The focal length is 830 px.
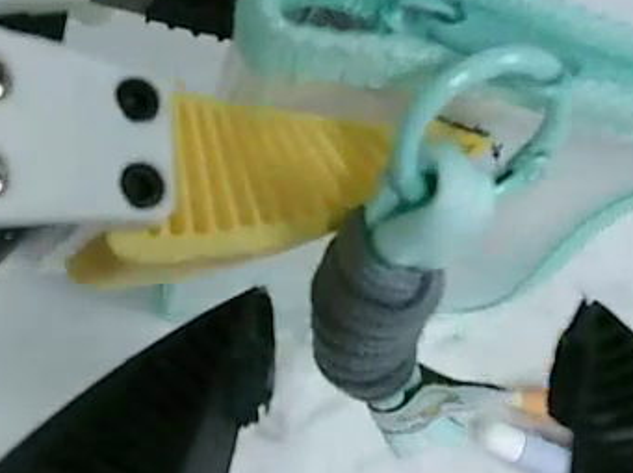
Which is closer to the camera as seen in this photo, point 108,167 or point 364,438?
point 108,167

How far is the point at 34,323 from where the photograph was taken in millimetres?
291

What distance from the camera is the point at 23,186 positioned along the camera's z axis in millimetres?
95

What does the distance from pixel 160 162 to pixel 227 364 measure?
1.21 inches

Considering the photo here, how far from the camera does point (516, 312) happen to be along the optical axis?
0.332m

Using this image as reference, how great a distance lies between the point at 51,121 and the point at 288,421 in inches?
8.50

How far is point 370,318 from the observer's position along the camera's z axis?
0.137 metres

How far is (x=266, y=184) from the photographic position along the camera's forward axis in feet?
0.439

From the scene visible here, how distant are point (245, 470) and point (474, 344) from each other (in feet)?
0.323

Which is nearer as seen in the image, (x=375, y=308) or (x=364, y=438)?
(x=375, y=308)

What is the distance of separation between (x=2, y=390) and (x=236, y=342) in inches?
7.35

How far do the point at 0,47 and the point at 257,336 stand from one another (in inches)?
2.25

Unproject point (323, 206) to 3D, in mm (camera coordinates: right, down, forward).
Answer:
(1, -5, 137)

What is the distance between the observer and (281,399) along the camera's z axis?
0.300m

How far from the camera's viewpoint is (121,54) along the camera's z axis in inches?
13.34

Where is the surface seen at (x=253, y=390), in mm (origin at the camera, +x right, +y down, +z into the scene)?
(-9, 23, 127)

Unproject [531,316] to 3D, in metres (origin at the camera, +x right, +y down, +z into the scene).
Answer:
(0.085, 0.031, 0.333)

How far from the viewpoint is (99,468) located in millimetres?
97

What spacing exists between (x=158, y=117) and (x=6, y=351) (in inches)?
8.07

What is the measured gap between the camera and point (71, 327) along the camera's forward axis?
0.965 feet

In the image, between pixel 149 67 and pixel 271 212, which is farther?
pixel 149 67
